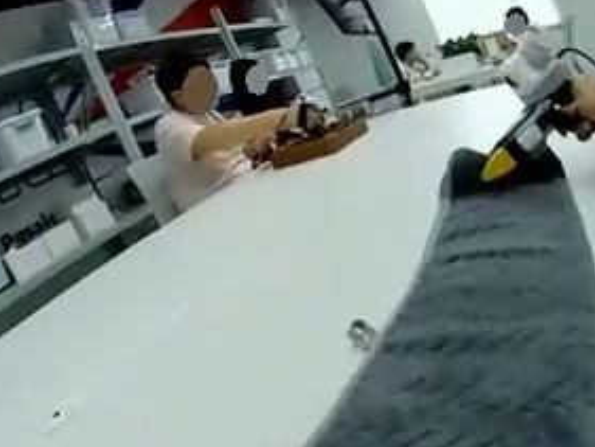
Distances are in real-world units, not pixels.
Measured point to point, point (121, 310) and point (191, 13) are 446.1 centimetres apart.
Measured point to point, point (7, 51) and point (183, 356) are 319.6 centimetres apart.
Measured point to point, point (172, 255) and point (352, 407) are 70.7 centimetres apart.
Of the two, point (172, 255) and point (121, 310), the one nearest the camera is point (121, 310).
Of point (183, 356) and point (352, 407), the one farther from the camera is point (183, 356).
